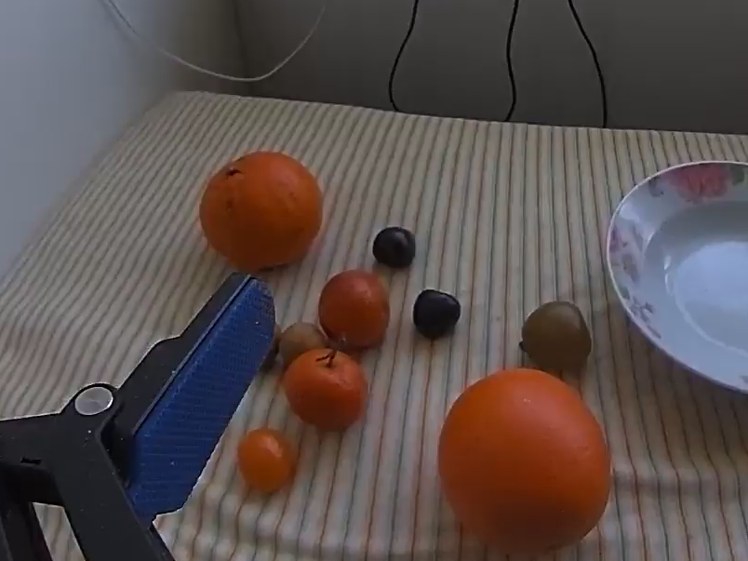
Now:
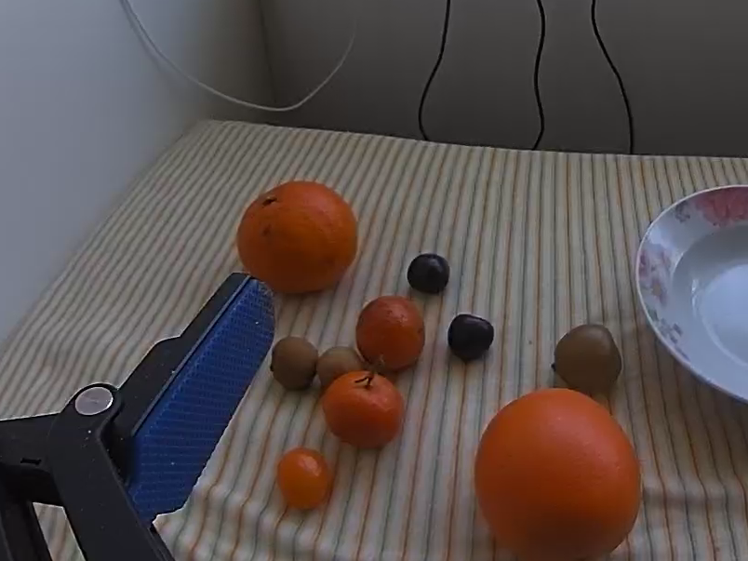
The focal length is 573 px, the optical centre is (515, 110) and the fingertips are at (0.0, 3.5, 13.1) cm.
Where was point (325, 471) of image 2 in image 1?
[288, 453]
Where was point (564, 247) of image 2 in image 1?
[533, 222]
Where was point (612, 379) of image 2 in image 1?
[582, 358]
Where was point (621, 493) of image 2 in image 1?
[591, 480]
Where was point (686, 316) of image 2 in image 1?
[658, 294]
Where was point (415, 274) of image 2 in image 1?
[380, 248]
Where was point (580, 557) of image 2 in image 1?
[549, 545]
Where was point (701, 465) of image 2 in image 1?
[674, 449]
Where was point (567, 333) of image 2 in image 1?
[536, 310]
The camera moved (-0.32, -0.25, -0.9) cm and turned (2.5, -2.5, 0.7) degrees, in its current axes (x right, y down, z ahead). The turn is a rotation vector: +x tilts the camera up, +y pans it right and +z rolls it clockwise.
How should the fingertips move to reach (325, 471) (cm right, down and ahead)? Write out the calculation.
In image 1: (288, 453)
Lens distortion: too large to triangulate
Depth by eye: about 20.1 cm
Right of the camera: about -8.2 cm
Down from the camera: about 15.6 cm
From the fingertips = (right, down, depth) - fingertips = (-8.2, 15.6, 20.1) - (0.0, 3.5, 13.1) = (-8.2, 12.1, 7.0) cm
Would the fingertips close on that exact spot? no
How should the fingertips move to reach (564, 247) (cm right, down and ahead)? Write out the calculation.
In image 1: (533, 222)
Lens distortion: small
Without the rotation = (533, 222) rotated by (-2.5, 2.5, -0.7) degrees = (560, 248)
Parallax in x = 560 - 564 = -4 px, too small to triangulate
Depth by eye: about 35.2 cm
Right of the camera: about 3.1 cm
Down from the camera: about 8.6 cm
From the fingertips = (right, down, depth) - fingertips = (3.1, 8.6, 35.2) - (0.0, 3.5, 13.1) = (3.1, 5.1, 22.1) cm
Would the fingertips close on that exact spot? no
